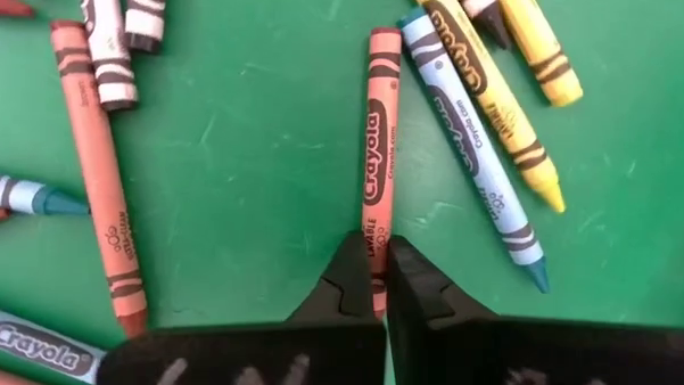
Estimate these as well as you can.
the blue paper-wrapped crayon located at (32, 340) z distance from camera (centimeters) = 9.4
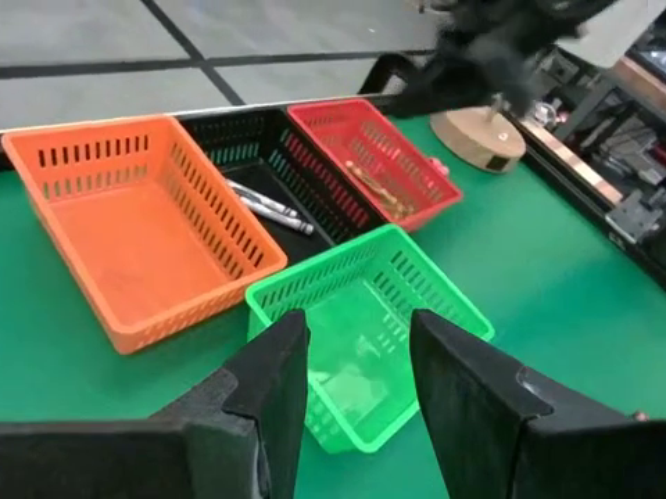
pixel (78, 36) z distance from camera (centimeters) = 167.9
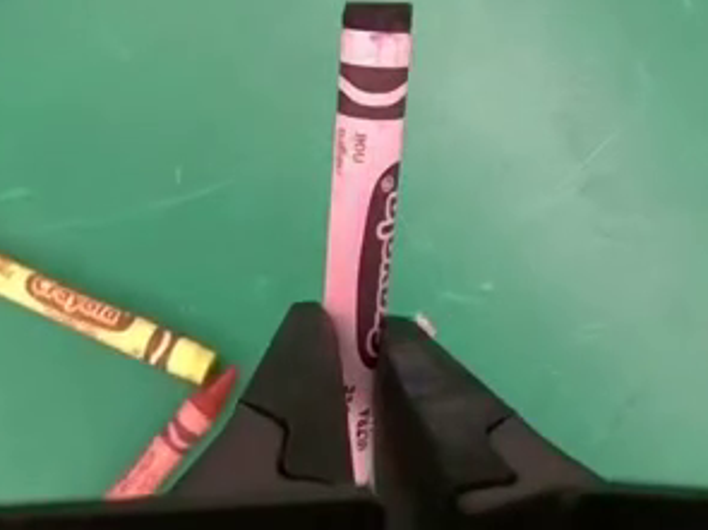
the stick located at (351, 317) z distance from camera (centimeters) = 10.0
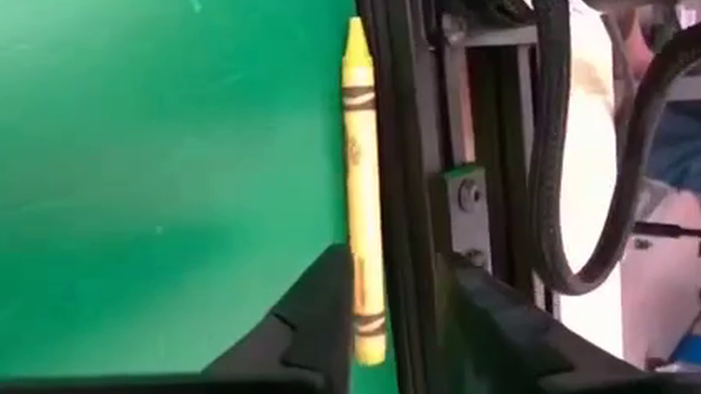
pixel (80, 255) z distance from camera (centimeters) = 11.0
